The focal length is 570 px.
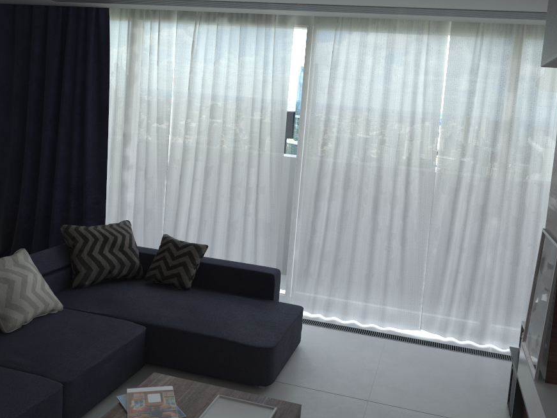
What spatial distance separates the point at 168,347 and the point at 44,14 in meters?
3.50

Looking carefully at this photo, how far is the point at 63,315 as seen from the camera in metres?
3.77

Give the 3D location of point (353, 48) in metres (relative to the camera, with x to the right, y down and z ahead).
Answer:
(0.62, -1.34, 4.59)

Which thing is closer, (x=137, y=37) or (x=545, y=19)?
(x=545, y=19)

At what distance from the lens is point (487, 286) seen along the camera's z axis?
454 cm

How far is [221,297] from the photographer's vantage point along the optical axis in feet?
14.2

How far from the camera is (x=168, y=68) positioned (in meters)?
5.10

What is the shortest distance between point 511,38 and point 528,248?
5.37 feet

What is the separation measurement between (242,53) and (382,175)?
63.2 inches

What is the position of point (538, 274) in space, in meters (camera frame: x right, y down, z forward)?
(1.48, 0.37, 3.22)

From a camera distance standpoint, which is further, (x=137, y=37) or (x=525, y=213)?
(x=137, y=37)

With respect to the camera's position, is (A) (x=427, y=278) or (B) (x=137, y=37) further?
(B) (x=137, y=37)

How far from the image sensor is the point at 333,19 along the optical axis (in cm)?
458

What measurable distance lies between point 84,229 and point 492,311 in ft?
10.8

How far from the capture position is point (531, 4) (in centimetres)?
342

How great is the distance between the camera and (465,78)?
4382 mm

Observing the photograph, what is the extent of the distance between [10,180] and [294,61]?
3.07 meters

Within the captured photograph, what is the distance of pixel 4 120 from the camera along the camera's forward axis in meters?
5.61

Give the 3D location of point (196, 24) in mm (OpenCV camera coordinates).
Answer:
(-730, -1644, 4949)

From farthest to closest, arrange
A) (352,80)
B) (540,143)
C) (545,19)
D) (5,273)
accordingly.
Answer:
(352,80) > (540,143) > (545,19) > (5,273)

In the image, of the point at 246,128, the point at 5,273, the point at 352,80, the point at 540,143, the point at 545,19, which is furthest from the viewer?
the point at 246,128

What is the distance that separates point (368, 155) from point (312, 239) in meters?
0.86

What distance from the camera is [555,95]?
420cm
